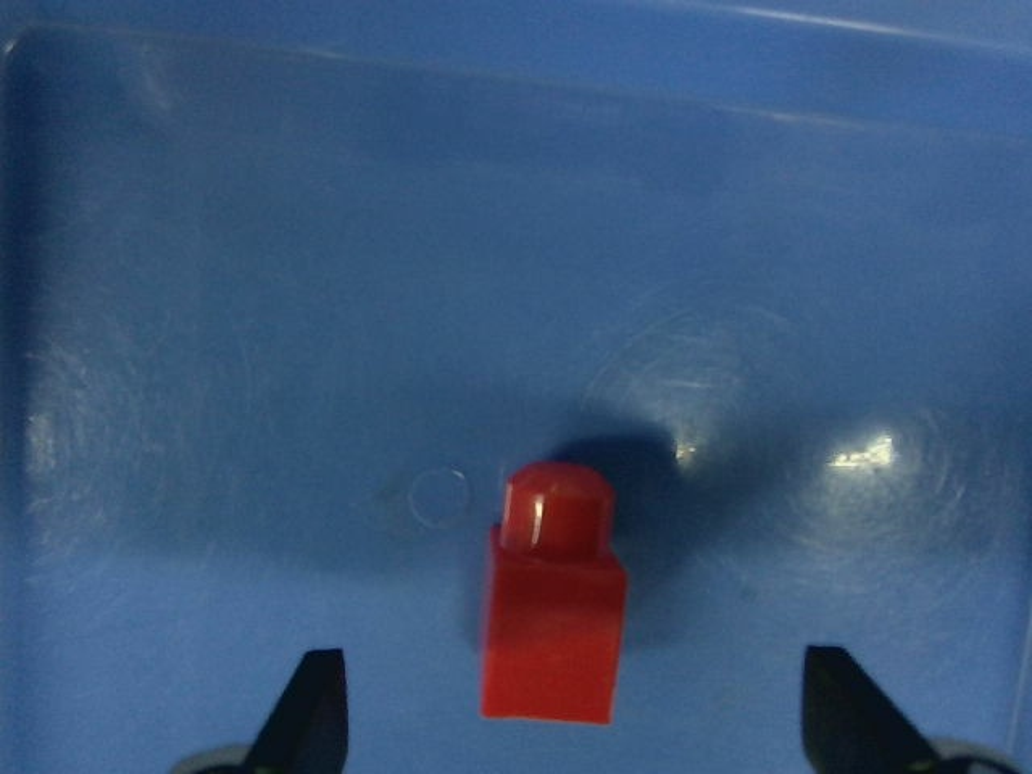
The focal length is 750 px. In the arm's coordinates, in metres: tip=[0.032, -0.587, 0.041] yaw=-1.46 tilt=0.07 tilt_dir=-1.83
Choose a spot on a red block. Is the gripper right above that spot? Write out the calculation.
Red block: at (553, 607)
Where the gripper would land: (571, 634)
Offset right in the picture: about -0.004 m
Offset up in the picture: about 0.007 m
Picture right, in the arm's axes = (cos(yaw), sin(yaw)) = (cos(-1.46), sin(-1.46)) = (0.111, -0.994)
Picture up, in the arm's axes = (-sin(yaw), cos(yaw)) = (0.994, 0.111)
Move = offset right * picture right + offset up * picture up = -0.004 * (0.111, -0.994) + 0.007 * (0.994, 0.111) = (0.007, 0.005) m
Goal = tip + move = (0.032, -0.587) + (0.007, 0.005) = (0.039, -0.582) m
Length of the move = sqrt(0.007^2 + 0.005^2) = 0.009 m
Lined up (within 0.02 m)? 0.009 < 0.02, so yes
